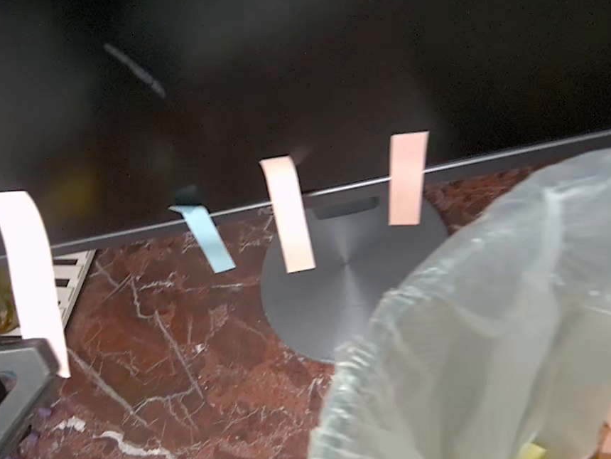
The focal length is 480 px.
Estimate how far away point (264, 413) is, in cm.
47.8
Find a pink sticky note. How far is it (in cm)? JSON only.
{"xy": [278, 169], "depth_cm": 30.9}
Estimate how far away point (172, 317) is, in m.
0.591
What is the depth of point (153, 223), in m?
0.385
